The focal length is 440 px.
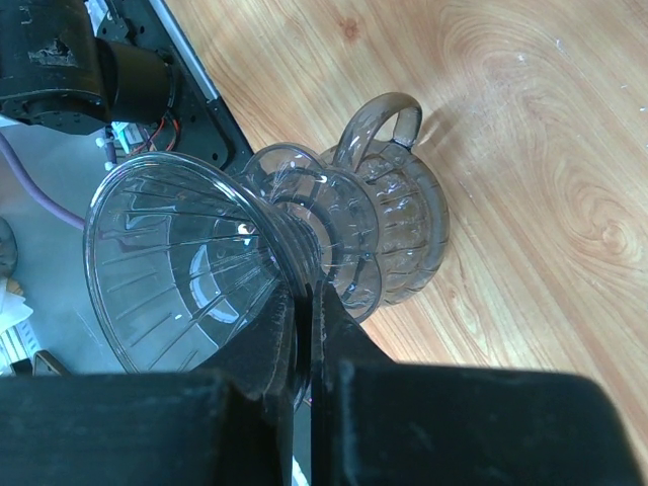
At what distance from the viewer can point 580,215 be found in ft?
0.79

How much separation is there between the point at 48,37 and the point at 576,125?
312mm

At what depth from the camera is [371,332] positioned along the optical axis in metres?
0.32

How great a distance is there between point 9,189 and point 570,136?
65.1 cm

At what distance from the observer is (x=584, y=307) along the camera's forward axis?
0.808ft

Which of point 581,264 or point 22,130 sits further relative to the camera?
point 22,130

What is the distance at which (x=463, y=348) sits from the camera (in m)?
0.28

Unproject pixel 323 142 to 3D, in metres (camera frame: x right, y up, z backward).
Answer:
(-0.001, 0.073, -0.314)

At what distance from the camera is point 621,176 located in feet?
0.75

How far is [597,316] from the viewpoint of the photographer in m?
0.24

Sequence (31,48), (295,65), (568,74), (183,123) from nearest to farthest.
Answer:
(568,74) → (31,48) → (295,65) → (183,123)

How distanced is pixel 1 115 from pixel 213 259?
0.702 ft

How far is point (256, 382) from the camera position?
2.76 inches

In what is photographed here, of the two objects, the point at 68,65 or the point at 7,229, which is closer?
the point at 68,65

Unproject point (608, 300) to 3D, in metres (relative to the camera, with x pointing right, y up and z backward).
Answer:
(0.153, -0.031, -0.240)

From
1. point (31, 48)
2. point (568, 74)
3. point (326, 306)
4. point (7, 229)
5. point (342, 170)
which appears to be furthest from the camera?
point (7, 229)

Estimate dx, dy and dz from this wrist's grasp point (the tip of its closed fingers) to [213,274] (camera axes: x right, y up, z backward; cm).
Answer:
(-3.2, 0.4, -2.7)

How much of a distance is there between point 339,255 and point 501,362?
15.4cm

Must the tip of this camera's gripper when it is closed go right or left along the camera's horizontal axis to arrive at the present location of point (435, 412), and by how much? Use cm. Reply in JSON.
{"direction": "right", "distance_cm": 2.1}

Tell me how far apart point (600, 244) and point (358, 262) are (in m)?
0.14

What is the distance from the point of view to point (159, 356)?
17.5 centimetres

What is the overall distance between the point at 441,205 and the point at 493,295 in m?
0.07

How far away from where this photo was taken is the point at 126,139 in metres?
0.42

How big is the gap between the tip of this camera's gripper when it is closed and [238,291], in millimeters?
33

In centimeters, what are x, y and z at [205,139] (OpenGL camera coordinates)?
(-10.0, 8.7, -36.0)

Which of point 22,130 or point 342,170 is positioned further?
point 22,130

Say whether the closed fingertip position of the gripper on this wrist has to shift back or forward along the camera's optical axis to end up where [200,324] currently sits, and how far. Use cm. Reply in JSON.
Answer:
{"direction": "forward", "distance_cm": 2.8}
